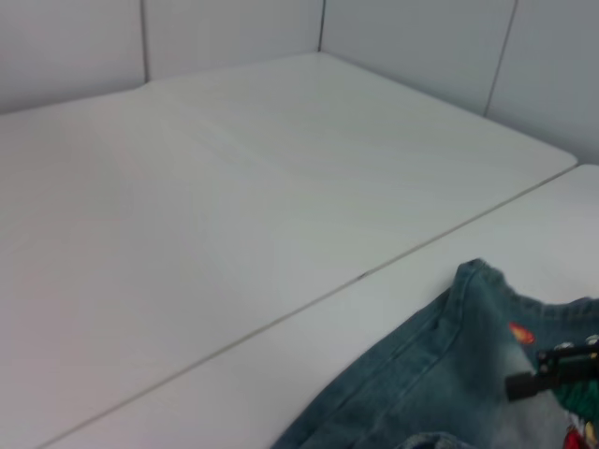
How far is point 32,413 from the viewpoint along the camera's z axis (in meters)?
0.42

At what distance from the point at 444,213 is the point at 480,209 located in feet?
0.17

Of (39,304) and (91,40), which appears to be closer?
(39,304)

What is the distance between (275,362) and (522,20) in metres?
0.70

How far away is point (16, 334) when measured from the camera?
484mm

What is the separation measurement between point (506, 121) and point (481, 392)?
63.0 centimetres

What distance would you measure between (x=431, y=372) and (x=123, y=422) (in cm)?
24.5

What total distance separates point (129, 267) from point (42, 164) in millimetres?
253

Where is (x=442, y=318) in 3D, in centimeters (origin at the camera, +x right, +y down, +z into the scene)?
(13.8, 8.4, 53.0)

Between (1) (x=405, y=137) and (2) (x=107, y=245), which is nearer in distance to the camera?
(2) (x=107, y=245)

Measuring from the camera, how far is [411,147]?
853 mm

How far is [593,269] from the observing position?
0.62m

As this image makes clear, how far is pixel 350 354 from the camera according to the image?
1.616 ft

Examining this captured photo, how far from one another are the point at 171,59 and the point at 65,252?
0.51 meters

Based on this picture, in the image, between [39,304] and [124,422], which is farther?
[39,304]

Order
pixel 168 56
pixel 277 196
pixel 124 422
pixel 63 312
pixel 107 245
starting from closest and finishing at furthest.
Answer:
1. pixel 124 422
2. pixel 63 312
3. pixel 107 245
4. pixel 277 196
5. pixel 168 56

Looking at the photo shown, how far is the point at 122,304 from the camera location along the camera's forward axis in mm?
524

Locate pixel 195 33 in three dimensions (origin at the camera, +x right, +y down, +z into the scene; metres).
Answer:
(-0.169, -0.336, 0.991)

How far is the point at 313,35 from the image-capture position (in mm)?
1176

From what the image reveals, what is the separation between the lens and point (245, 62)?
109.5 centimetres

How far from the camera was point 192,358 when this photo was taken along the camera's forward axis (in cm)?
47.5

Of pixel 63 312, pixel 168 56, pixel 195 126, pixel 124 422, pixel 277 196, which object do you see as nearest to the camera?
pixel 124 422

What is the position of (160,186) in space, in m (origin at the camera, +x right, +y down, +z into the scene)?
(-0.163, -0.051, 0.704)
